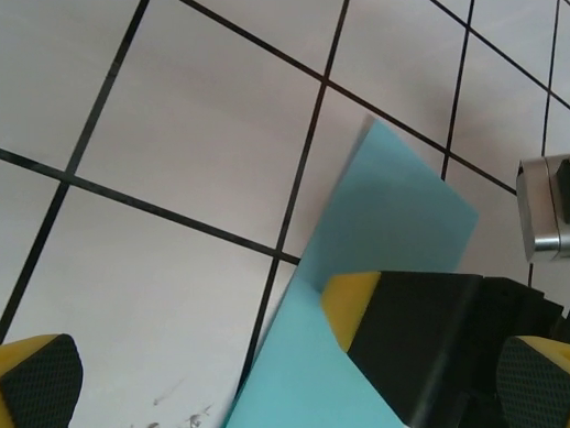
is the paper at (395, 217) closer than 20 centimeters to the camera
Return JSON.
{"estimate": false}
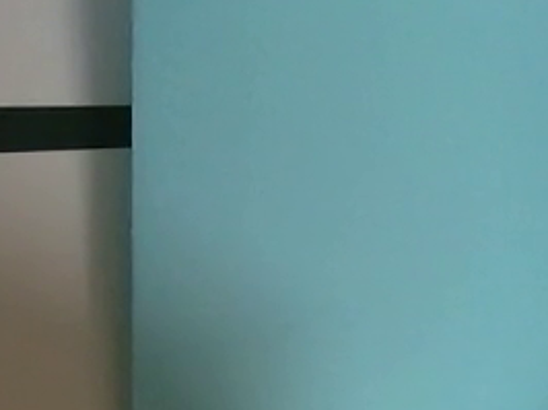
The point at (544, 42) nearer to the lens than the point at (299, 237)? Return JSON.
{"estimate": false}
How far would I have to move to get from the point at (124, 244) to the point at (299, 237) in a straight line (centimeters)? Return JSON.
{"estimate_cm": 2.1}
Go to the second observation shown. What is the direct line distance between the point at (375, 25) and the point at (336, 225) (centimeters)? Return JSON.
{"estimate_cm": 2.4}
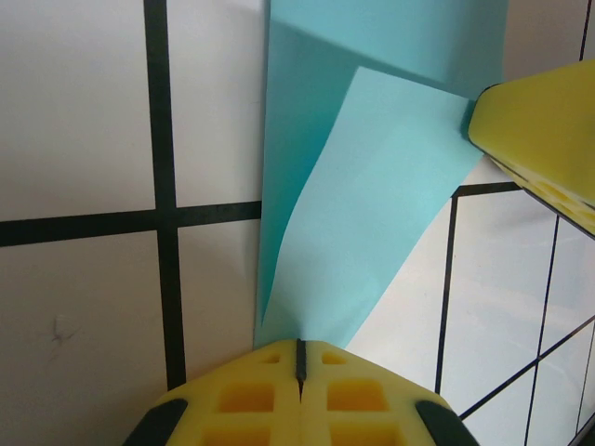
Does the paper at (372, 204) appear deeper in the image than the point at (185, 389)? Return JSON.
{"estimate": true}
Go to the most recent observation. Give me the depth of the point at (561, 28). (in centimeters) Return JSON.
{"estimate_cm": 15.8}
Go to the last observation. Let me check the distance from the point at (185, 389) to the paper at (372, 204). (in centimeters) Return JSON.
{"estimate_cm": 6.2}
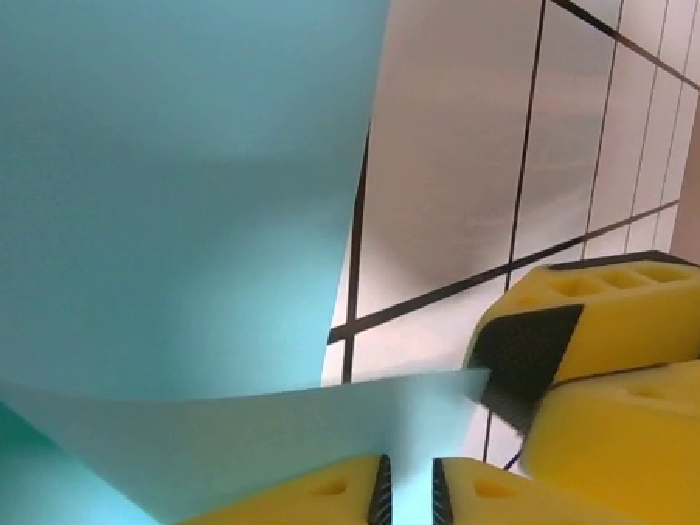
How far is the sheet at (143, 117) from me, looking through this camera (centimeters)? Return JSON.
{"estimate_cm": 9.8}
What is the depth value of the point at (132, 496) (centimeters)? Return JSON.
{"estimate_cm": 11.1}
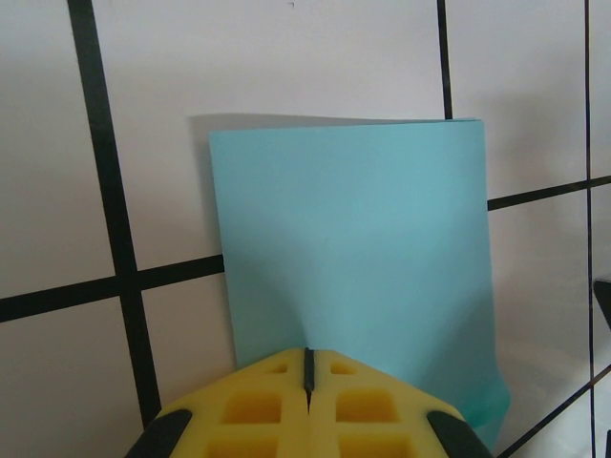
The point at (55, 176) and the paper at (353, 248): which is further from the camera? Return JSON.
{"estimate": "paper at (353, 248)"}
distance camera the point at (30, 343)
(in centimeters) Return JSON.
{"estimate_cm": 6.5}
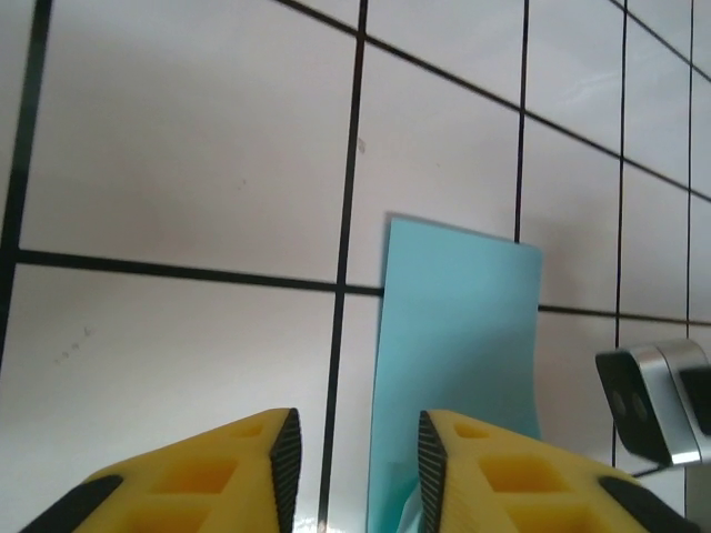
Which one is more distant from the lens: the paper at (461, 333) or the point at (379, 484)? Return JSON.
{"estimate": "paper at (461, 333)"}
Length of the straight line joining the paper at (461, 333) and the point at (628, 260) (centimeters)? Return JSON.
{"estimate_cm": 15.5}
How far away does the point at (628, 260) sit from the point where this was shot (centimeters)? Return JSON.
{"estimate_cm": 27.8}
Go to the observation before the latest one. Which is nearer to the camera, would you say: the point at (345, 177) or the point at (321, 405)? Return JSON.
{"estimate": "point at (321, 405)"}
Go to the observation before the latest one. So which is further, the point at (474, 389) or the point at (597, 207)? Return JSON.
{"estimate": "point at (597, 207)"}
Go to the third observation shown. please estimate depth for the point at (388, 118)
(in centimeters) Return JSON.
{"estimate_cm": 9.6}
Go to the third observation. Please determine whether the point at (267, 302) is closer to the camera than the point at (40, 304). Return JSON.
{"estimate": false}
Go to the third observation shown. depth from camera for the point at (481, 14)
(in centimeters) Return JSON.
{"estimate_cm": 12.1}
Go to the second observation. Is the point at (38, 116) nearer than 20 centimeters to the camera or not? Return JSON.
{"estimate": true}
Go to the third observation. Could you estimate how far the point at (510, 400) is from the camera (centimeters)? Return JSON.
{"estimate_cm": 19.1}
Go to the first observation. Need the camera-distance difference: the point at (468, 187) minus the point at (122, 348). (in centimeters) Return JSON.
{"estimate_cm": 11.1}
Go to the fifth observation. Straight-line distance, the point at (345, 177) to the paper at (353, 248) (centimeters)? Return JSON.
{"estimate_cm": 1.9}
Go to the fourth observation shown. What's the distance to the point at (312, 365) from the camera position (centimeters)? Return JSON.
{"estimate_cm": 14.5}
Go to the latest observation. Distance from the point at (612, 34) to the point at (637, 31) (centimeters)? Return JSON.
{"estimate_cm": 3.4}
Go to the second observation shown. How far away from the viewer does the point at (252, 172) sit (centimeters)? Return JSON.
{"estimate_cm": 8.8}
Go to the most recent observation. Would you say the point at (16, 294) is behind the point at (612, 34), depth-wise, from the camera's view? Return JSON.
{"estimate": false}
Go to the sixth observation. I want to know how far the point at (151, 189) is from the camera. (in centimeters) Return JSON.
{"estimate_cm": 13.0}
